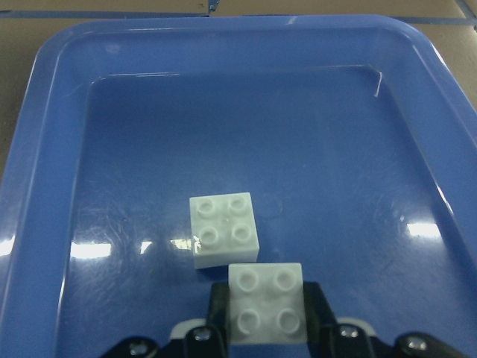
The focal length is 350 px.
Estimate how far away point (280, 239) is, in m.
0.19
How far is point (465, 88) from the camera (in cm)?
26.7
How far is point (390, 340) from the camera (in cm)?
16.7
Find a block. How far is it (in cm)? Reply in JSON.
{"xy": [222, 220], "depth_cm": 17.4}
